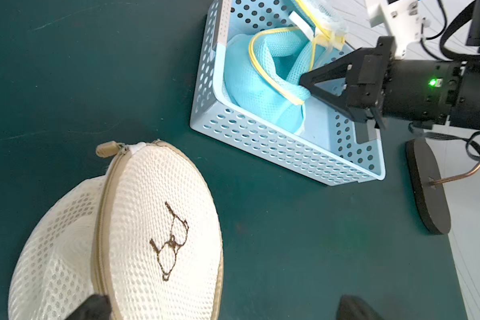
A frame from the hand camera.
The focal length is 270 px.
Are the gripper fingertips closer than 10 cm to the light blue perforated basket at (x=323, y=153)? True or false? false
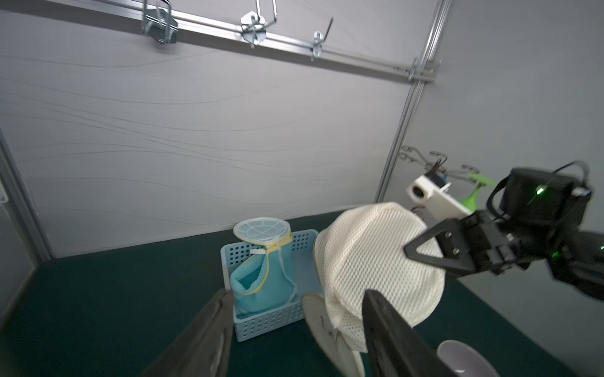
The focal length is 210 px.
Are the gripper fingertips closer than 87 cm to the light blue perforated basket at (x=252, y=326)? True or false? true
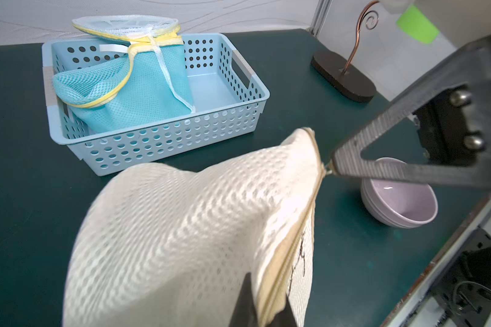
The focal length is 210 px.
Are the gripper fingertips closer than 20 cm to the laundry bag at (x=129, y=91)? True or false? false
